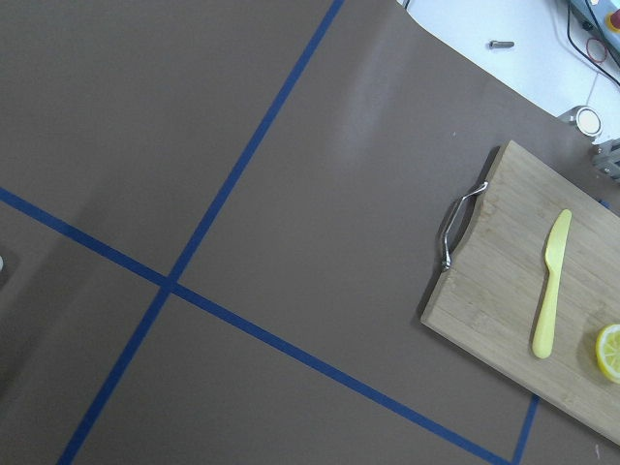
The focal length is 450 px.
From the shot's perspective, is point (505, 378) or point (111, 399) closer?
point (111, 399)

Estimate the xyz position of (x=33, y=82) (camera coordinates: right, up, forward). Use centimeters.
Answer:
(-25.4, 14.0, 41.2)

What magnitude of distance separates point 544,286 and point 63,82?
53.4 centimetres

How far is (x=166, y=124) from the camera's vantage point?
1.432 feet

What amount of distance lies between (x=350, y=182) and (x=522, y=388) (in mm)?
292

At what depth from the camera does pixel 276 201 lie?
45.2 centimetres

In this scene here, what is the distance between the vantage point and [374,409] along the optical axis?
443mm

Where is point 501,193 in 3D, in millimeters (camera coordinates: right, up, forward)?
(213, 47, 503)

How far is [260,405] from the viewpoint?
416 mm

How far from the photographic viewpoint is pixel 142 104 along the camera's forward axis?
43.4 cm

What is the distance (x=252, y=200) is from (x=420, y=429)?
0.934ft

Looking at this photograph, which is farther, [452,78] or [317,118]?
[452,78]

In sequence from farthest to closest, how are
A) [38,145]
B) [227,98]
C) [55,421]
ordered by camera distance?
[227,98] → [38,145] → [55,421]

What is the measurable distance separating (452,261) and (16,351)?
0.414 meters

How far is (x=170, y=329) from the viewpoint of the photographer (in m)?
0.407

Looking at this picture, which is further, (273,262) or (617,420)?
(617,420)

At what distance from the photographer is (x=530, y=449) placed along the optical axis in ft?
1.568

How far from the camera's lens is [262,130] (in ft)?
1.510

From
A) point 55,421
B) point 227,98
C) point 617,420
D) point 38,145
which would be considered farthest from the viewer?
point 617,420

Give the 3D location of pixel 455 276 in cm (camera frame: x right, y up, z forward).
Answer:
(15.2, -4.3, 47.2)

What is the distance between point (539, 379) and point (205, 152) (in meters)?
0.419

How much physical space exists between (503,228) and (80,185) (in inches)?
16.99

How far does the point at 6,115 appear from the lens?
0.402 meters
